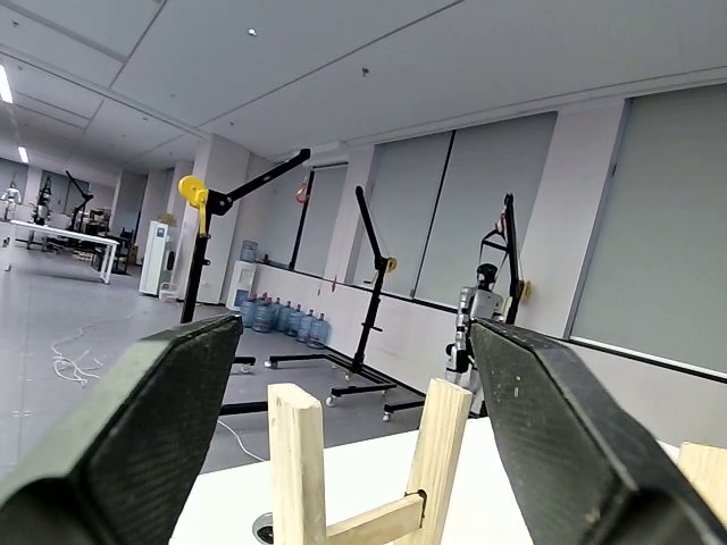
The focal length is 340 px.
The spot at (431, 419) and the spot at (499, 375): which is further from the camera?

the spot at (431, 419)

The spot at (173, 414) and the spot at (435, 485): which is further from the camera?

the spot at (435, 485)

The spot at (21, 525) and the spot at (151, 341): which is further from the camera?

the spot at (151, 341)

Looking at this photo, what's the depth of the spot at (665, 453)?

2.0 inches

